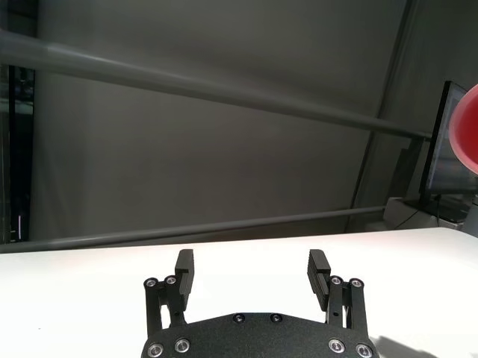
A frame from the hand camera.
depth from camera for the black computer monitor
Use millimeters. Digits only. 1007
